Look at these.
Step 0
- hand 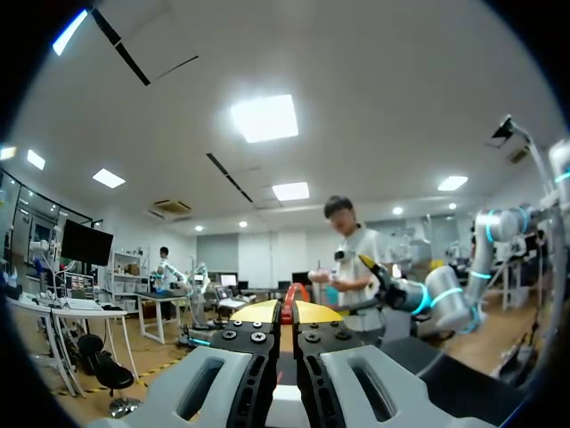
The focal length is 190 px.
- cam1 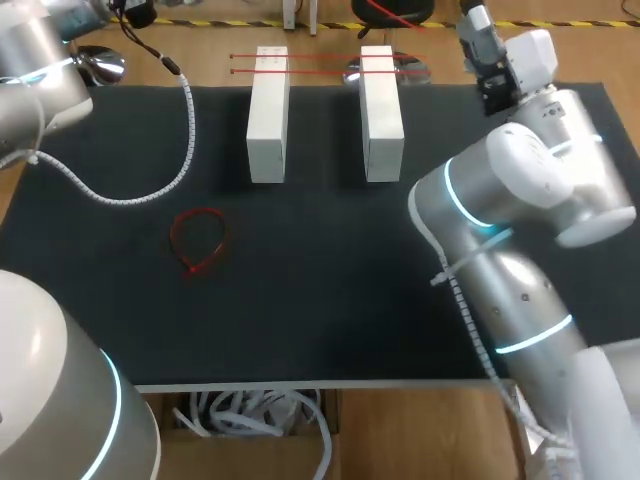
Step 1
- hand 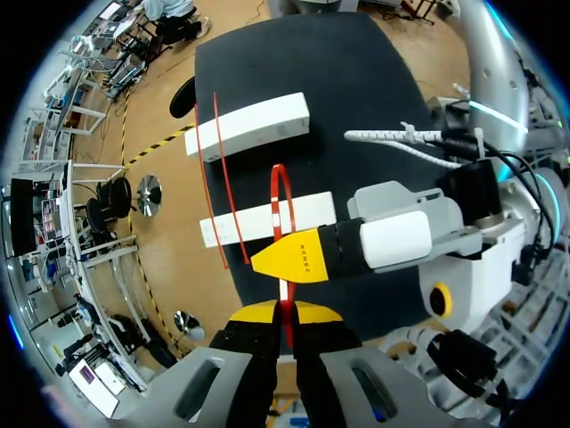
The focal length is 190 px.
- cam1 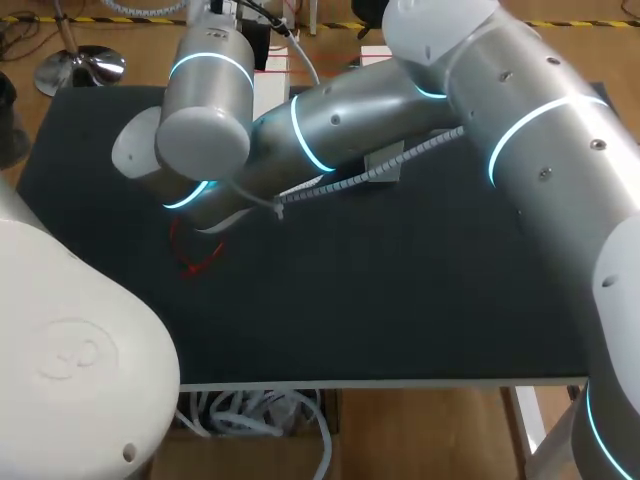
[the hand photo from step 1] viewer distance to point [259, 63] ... 0.42 m
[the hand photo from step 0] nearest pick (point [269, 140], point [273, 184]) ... point [269, 140]
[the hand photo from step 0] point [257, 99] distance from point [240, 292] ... 4.41 m
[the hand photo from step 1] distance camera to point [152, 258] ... 1.43 m
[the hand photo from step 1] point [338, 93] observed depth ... 0.42 m
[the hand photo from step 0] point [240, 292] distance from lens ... 4.57 m
